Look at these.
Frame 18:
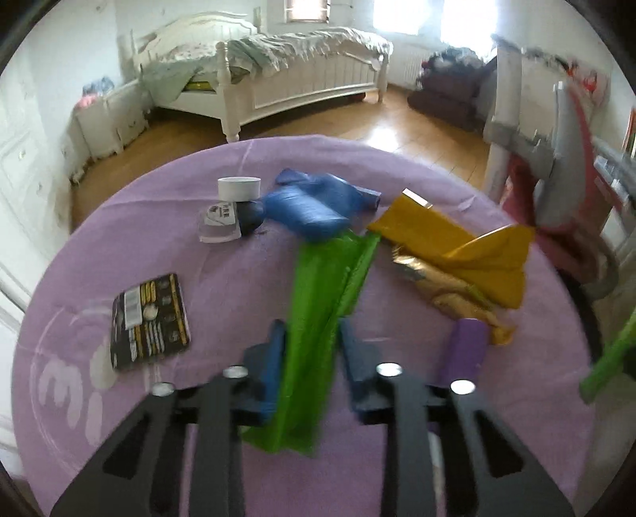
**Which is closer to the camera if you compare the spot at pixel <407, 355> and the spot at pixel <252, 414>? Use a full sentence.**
The spot at pixel <407, 355> and the spot at pixel <252, 414> differ in depth, and the closer of them is the spot at pixel <252, 414>.

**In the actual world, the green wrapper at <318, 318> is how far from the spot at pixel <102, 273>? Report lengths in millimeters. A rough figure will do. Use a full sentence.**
Measured in 3D, the distance from the green wrapper at <318, 318> to the spot at pixel <102, 273> is 176mm.

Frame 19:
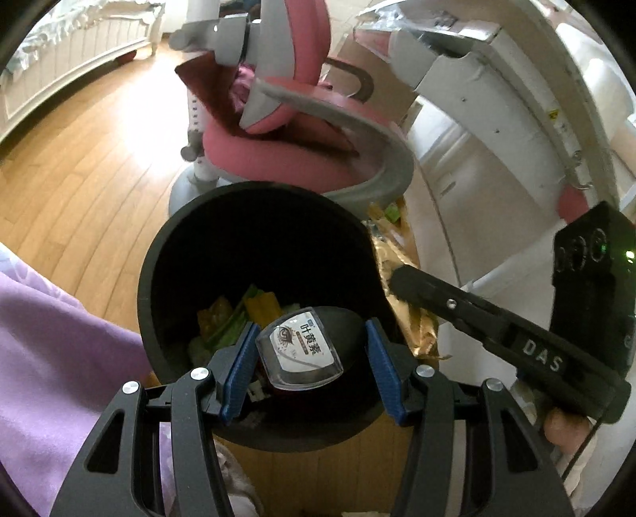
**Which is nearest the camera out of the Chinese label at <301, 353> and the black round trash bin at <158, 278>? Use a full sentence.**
In this photo, of the Chinese label at <301, 353> and the black round trash bin at <158, 278>, the one closer to the camera is the Chinese label.

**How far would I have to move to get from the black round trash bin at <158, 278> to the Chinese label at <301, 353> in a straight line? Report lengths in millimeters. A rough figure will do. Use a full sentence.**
A straight line from the black round trash bin at <158, 278> to the Chinese label at <301, 353> would be 152mm long.

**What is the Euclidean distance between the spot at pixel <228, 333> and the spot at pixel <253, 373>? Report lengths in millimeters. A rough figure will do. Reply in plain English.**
Straight-line distance, the spot at pixel <228, 333> to the spot at pixel <253, 373>: 315mm.

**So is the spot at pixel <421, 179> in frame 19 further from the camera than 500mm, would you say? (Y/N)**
Y.

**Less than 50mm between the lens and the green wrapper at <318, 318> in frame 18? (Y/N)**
N.

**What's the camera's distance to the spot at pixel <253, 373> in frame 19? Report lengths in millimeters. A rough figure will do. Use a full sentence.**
The spot at pixel <253, 373> in frame 19 is at a depth of 102mm.

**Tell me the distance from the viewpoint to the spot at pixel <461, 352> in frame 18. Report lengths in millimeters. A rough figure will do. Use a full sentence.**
The z-distance from the camera to the spot at pixel <461, 352> in frame 18 is 113mm.

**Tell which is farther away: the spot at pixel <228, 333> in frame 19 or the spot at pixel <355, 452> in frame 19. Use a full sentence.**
Of the two, the spot at pixel <228, 333> in frame 19 and the spot at pixel <355, 452> in frame 19, the farther is the spot at pixel <355, 452> in frame 19.

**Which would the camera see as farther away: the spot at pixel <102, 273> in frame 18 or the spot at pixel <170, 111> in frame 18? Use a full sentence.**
When the spot at pixel <102, 273> in frame 18 and the spot at pixel <170, 111> in frame 18 are compared by camera distance, the farther is the spot at pixel <170, 111> in frame 18.

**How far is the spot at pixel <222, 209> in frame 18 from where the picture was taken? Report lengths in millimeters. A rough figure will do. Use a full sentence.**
Judging by eye, the spot at pixel <222, 209> in frame 18 is 169mm from the camera.

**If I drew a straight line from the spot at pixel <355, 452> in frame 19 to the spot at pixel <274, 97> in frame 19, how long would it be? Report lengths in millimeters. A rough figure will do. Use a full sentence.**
From the spot at pixel <355, 452> in frame 19 to the spot at pixel <274, 97> in frame 19 it is 811mm.

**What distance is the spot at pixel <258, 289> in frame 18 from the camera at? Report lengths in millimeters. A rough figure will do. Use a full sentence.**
The z-distance from the camera to the spot at pixel <258, 289> in frame 18 is 149mm.

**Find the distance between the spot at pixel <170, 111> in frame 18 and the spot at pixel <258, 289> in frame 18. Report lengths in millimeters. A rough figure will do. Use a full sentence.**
The distance of the spot at pixel <170, 111> in frame 18 from the spot at pixel <258, 289> in frame 18 is about 2849mm.

